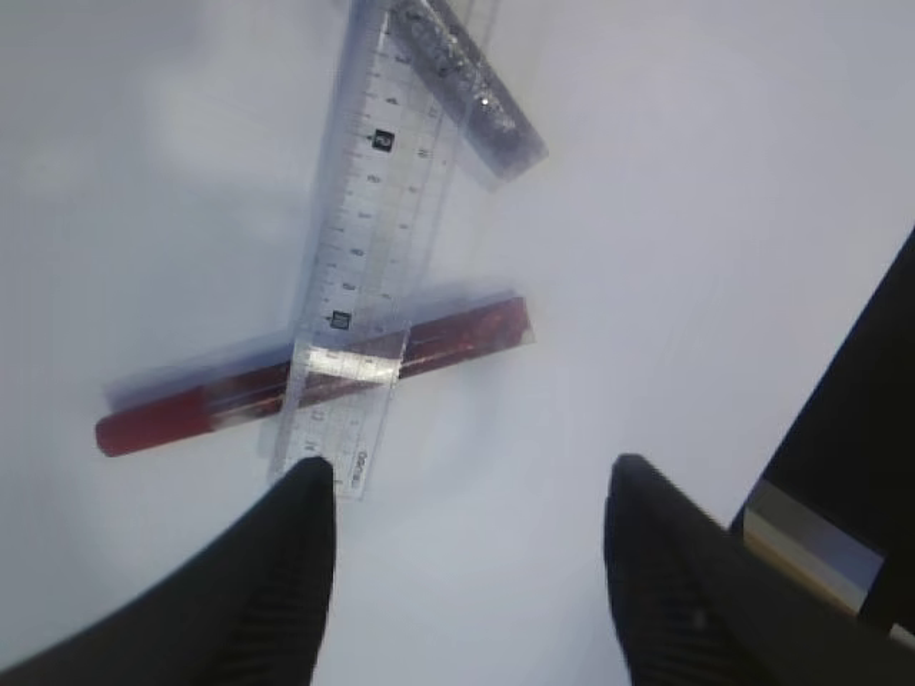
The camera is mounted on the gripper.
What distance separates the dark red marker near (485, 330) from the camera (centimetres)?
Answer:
It's about 20.3 cm away.
